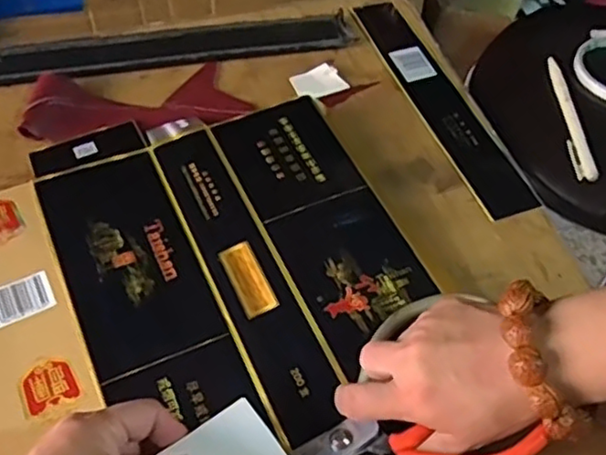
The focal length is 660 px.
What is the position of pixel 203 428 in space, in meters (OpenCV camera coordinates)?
(-0.054, 0.109, 0.354)

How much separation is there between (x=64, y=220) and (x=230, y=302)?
136 mm

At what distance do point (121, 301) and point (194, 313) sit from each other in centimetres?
4.9

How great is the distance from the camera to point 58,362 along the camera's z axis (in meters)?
0.41

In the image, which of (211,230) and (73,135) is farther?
(73,135)

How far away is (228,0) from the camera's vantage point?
0.65 meters

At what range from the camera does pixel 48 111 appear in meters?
0.54

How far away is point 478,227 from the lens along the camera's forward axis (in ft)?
1.62

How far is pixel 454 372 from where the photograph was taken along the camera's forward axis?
1.066 ft

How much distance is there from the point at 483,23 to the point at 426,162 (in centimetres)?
26.8

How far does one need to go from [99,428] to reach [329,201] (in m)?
0.22

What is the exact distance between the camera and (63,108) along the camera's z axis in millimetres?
547

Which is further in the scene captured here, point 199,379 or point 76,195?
point 76,195

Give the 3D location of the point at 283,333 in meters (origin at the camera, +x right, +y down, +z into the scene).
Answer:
(-0.012, 0.068, 0.420)

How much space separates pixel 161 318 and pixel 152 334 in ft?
0.04

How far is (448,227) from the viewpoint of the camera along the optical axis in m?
0.49

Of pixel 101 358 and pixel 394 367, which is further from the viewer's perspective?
pixel 101 358

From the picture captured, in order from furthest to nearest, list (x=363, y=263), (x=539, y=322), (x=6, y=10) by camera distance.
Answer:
1. (x=6, y=10)
2. (x=363, y=263)
3. (x=539, y=322)

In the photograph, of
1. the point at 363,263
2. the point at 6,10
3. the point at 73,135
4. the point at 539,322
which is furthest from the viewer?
the point at 6,10

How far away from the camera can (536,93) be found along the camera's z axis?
22.28 inches

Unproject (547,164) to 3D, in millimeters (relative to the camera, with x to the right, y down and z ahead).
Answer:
(201, -52, 538)

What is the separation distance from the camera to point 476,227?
493 millimetres

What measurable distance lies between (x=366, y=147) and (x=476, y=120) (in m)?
0.10
